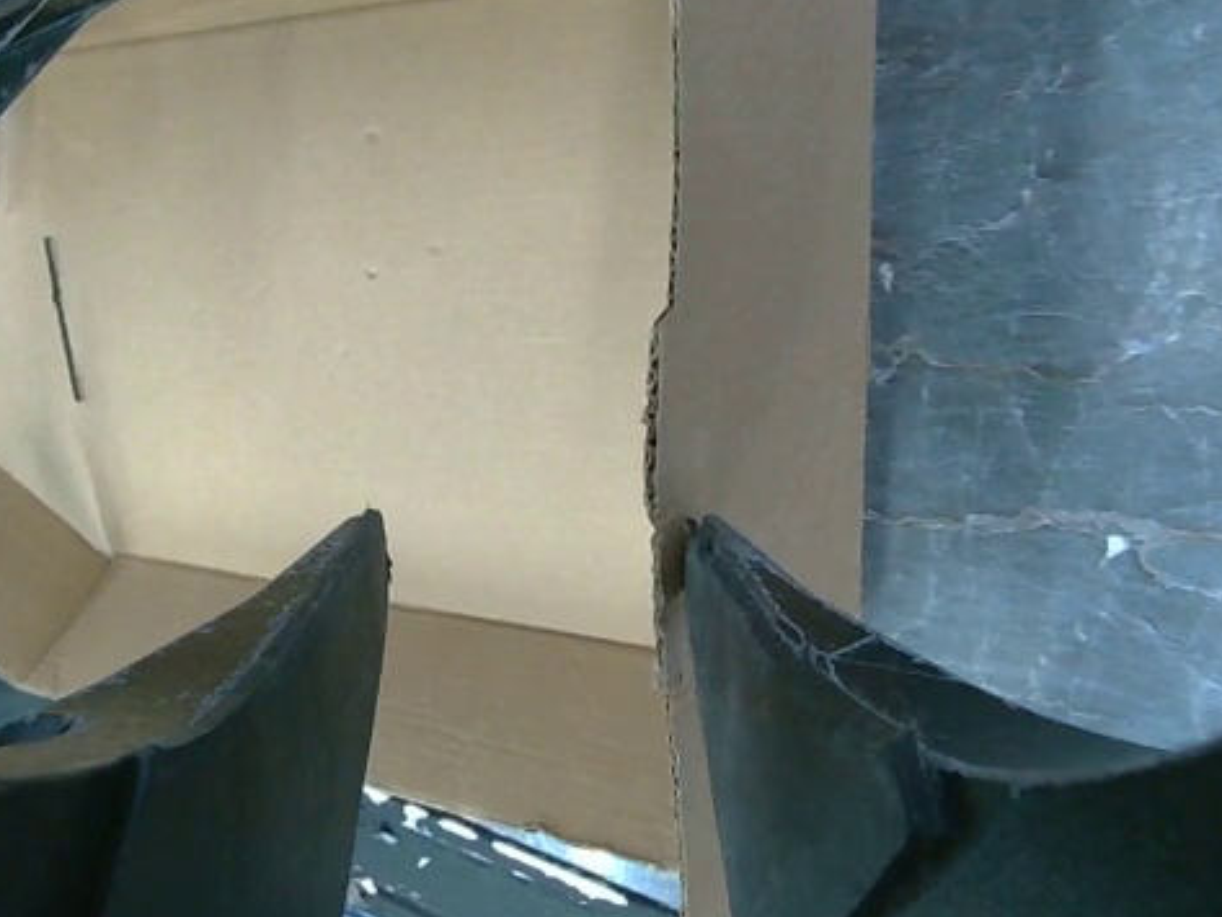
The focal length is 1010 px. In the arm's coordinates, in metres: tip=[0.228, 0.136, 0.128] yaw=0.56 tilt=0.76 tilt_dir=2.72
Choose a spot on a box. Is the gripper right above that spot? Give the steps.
Box: pixel (445, 207)
Where the gripper would land: (755, 380)
Offset right in the image ≈ -0.087 m
Offset up in the image ≈ 0.039 m
Image right, in the arm's axes = (cos(yaw), sin(yaw)) = (cos(0.56), sin(0.56)) = (0.847, 0.531)
Image up, in the arm's axes = (-sin(yaw), cos(yaw)) = (-0.531, 0.847)
Move = offset right × image right + offset up × image up = -0.087 × (0.847, 0.531) + 0.039 × (-0.531, 0.847) = (-0.094, -0.013) m
New position = tip + move = (0.228, 0.136) + (-0.094, -0.013) = (0.134, 0.123) m
Distance to move = √((-0.094)² + (-0.013)²) = 0.095 m
Lined up (within 0.02 m)? 0.095 ≥ 0.02, so no
